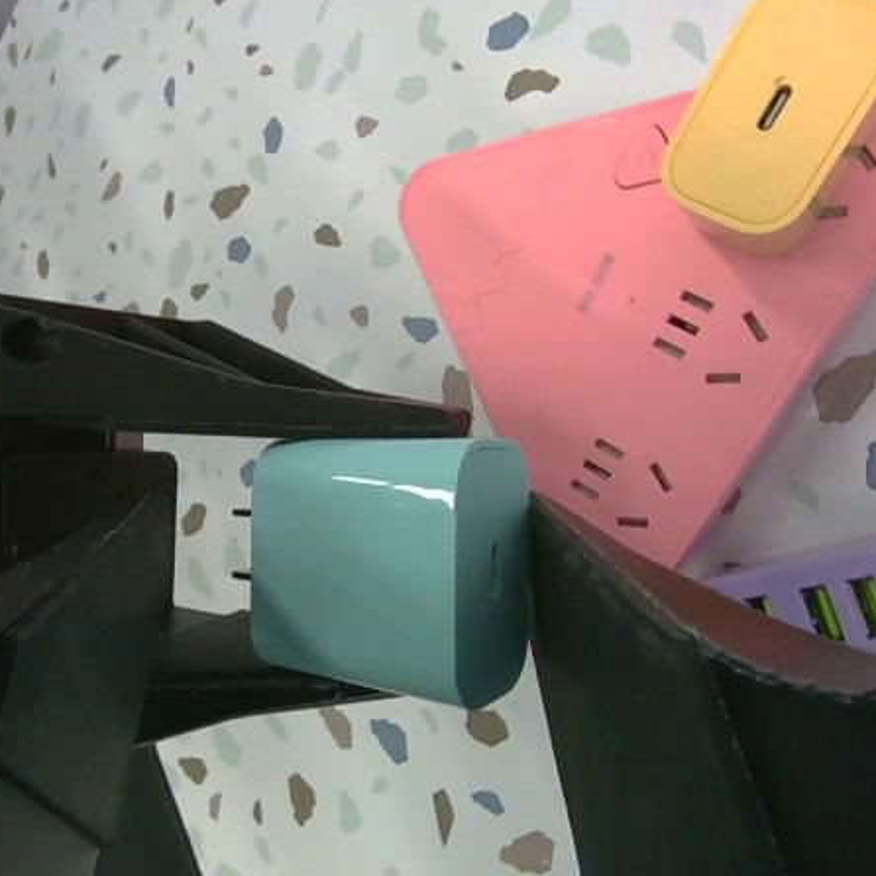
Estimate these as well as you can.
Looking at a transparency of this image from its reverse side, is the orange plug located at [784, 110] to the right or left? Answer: left
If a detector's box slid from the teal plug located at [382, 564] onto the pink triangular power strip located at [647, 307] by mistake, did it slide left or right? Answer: right
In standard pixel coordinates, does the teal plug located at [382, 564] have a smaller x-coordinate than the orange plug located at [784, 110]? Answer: yes
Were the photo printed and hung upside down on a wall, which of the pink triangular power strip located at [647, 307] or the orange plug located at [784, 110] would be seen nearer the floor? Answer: the orange plug
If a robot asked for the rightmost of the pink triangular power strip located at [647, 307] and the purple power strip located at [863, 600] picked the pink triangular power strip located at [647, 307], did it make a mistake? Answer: yes
